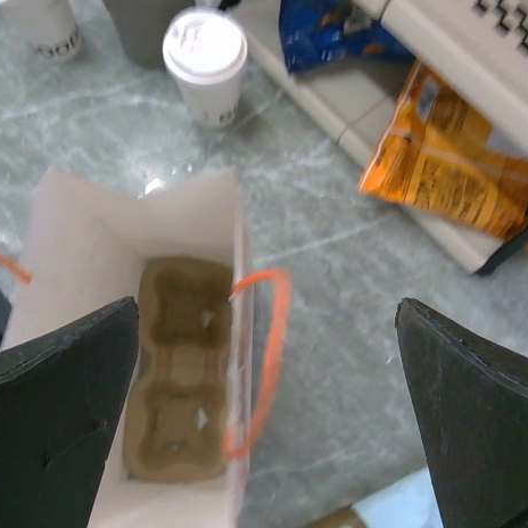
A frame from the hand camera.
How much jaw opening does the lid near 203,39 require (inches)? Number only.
3
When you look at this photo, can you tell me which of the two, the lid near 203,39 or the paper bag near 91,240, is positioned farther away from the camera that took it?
lid
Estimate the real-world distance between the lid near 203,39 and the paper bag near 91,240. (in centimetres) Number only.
27
